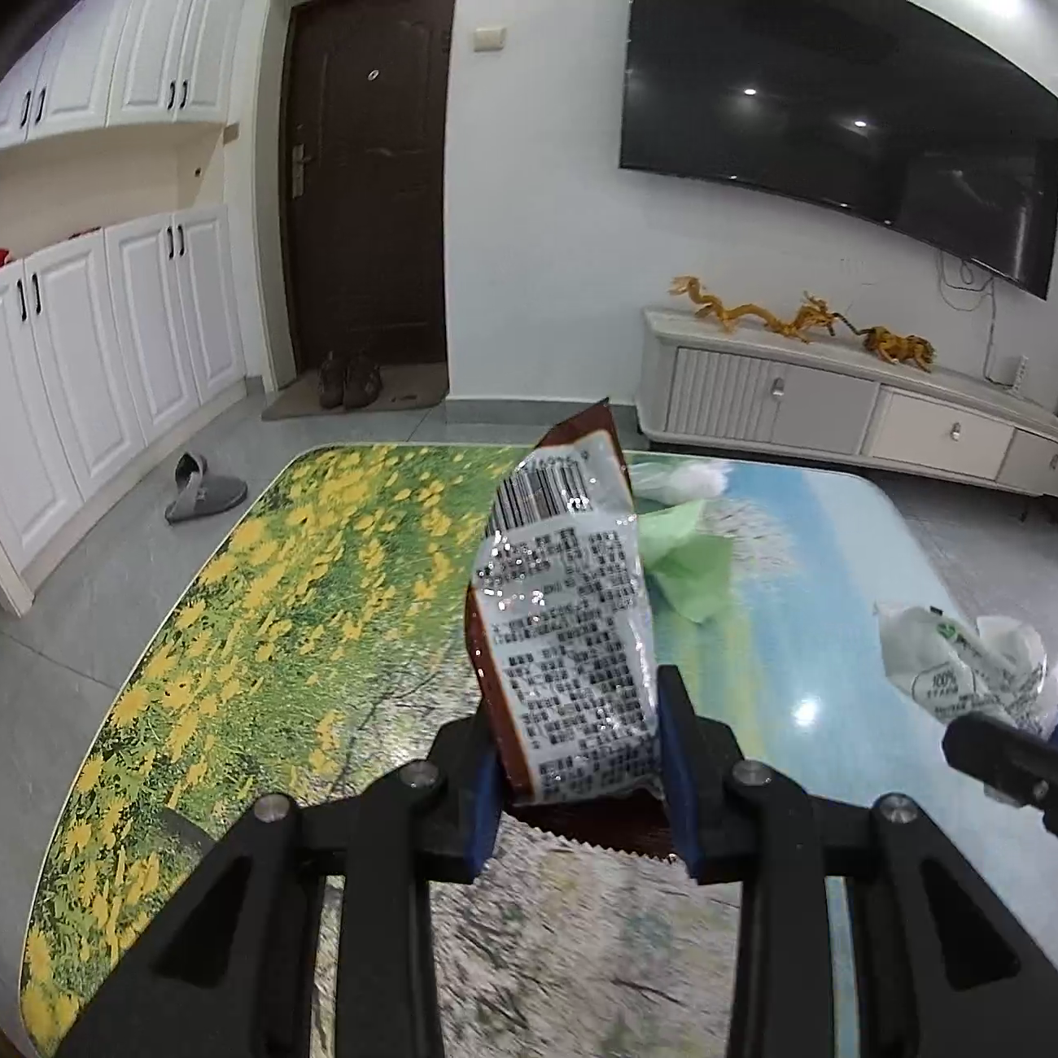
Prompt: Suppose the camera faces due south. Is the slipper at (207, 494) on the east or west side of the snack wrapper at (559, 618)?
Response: east

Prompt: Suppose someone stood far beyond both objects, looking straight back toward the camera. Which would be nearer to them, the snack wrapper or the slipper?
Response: the slipper

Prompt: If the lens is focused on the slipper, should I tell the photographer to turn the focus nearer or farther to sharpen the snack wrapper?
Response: nearer

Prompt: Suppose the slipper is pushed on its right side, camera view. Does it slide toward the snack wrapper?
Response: no

